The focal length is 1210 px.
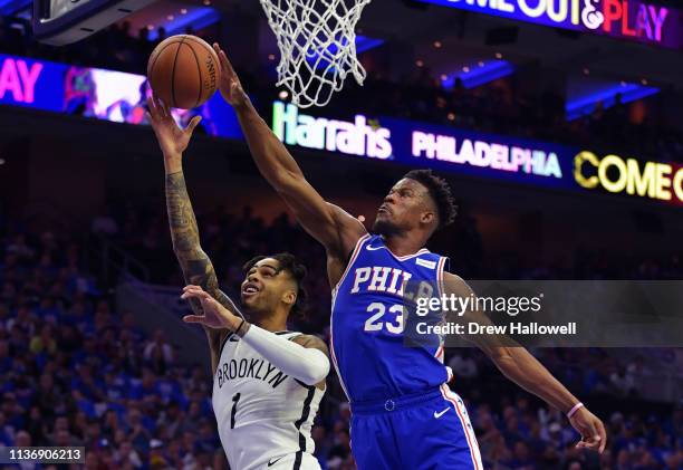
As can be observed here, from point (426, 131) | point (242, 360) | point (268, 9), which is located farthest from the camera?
point (426, 131)

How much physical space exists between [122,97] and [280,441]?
1192 centimetres

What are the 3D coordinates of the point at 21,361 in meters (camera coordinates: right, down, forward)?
(-3.25, 1.28, 12.23)

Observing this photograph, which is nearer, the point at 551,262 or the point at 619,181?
the point at 619,181

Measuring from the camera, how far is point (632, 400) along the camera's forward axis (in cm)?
1739

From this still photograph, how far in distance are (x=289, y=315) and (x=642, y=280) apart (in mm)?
17655

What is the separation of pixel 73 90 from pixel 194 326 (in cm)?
354

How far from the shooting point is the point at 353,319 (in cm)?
490

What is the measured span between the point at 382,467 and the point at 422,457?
17 centimetres

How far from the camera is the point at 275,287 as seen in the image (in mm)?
5203

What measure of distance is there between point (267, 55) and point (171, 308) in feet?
20.4

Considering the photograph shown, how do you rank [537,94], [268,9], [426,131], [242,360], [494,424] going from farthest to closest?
[537,94]
[426,131]
[494,424]
[268,9]
[242,360]

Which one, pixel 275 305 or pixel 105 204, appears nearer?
pixel 275 305

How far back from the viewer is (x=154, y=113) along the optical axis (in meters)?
5.04

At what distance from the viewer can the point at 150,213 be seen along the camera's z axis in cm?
1916

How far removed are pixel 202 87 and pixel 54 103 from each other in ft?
36.4

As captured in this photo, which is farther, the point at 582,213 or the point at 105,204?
the point at 582,213

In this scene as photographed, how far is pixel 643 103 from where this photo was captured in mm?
26438

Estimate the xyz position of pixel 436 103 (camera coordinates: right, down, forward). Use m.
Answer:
(1.61, -2.23, 20.38)

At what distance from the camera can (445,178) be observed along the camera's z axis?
66.1 feet

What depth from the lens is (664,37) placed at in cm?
2117

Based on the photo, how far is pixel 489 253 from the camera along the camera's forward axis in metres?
24.4

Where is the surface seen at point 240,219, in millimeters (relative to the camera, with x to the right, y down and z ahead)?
(-1690, -261, 20172)
